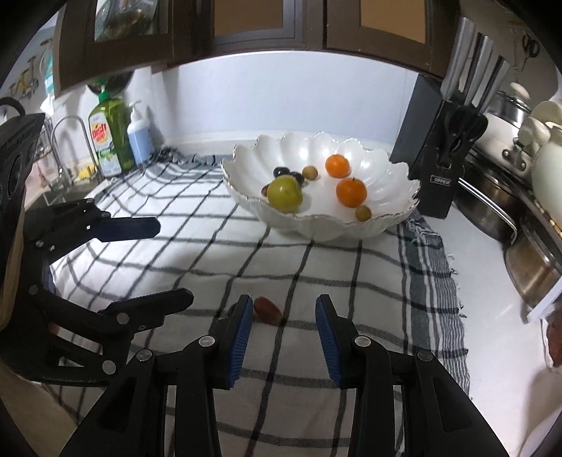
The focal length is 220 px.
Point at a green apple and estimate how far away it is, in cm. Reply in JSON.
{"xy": [283, 192], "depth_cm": 26.8}
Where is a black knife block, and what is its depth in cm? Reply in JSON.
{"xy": [422, 135], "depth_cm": 24.8}
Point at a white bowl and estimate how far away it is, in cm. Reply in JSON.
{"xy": [322, 219], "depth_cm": 19.0}
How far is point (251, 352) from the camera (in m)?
0.17
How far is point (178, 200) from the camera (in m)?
0.34
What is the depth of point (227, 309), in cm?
19.7
